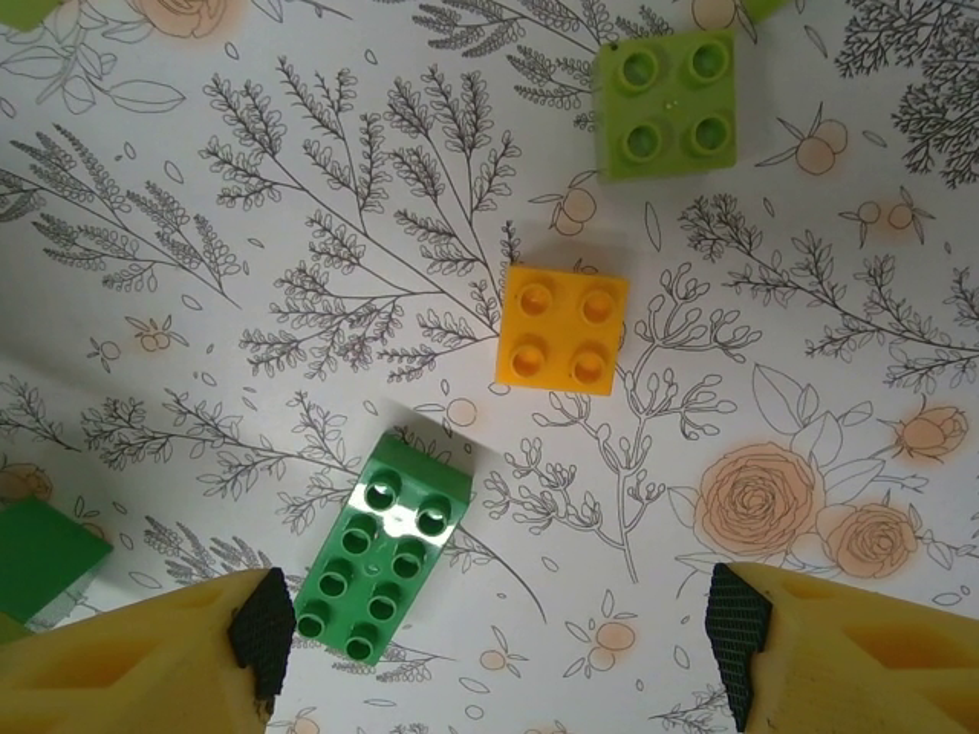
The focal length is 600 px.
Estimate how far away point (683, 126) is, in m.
0.14
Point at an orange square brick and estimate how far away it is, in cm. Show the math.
Position in the image: (566, 326)
Edge pixels: (502, 324), (622, 338)
Size in pixels = √((622 − 502)² + (338 − 324)²) = 121 px
True size ≈ 3.2 cm
Distance from the camera = focal length × true size / size in pixels = 600 × 3.2 / 121 = 15.9 cm
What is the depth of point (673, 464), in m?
0.18
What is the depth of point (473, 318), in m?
0.18
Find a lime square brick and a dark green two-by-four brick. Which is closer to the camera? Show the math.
Lime square brick: pixel (666, 100), depth ≈ 14.2 cm
Dark green two-by-four brick: pixel (380, 566), depth ≈ 17.4 cm
Comparison: 14.2 < 17.4
Closer to the camera: lime square brick
